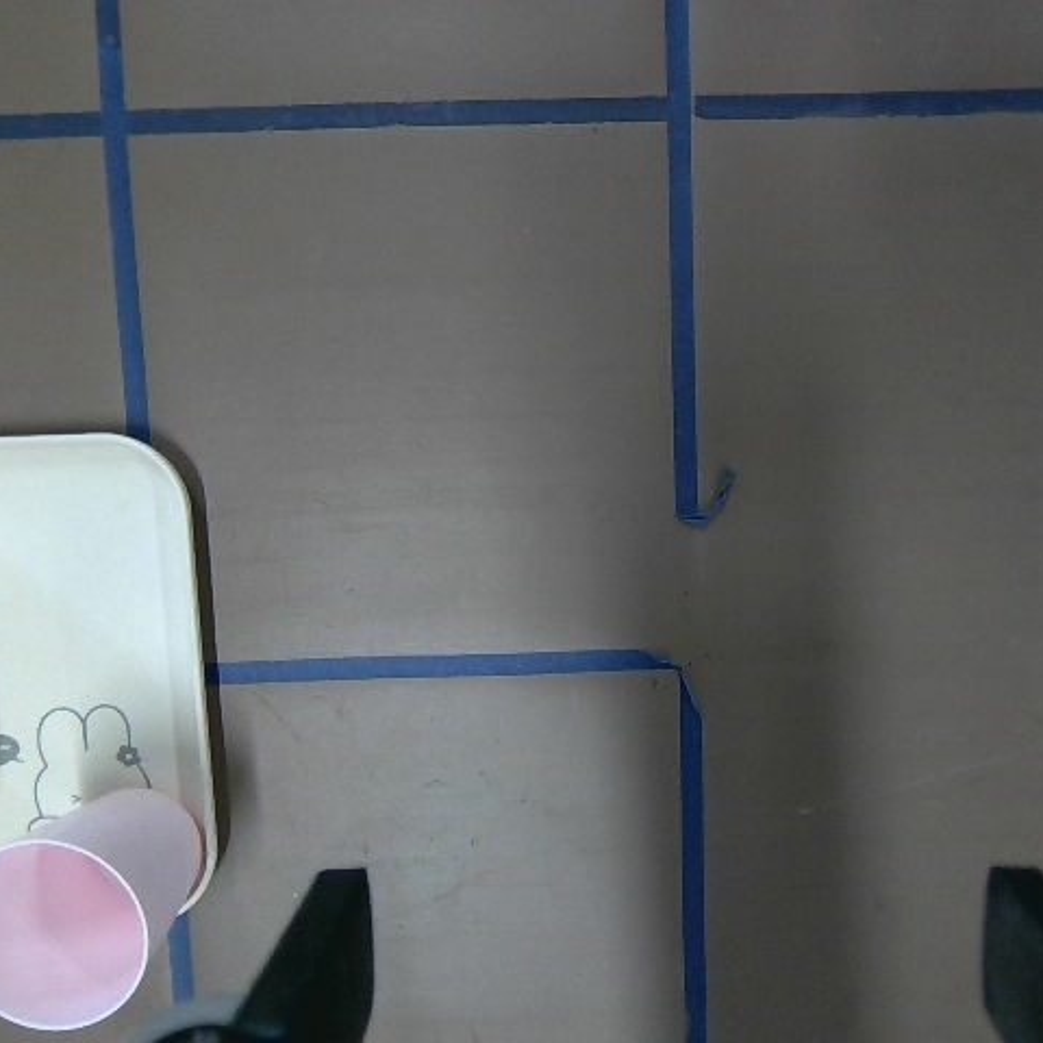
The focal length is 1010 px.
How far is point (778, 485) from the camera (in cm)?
45.0
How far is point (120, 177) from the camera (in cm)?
42.9
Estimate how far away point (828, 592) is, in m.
0.456
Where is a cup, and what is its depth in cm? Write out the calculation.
Position in the image: (61, 918)
Opposite edges: (39, 827), (127, 996)
Size in the image = sqrt((127 - 39)^2 + (996 - 827)^2) = 191 px
Actual size: about 7.5 cm
Depth = focal length * actual size / size in the image = 1010 * 7.5 / 191 = 39.7 cm
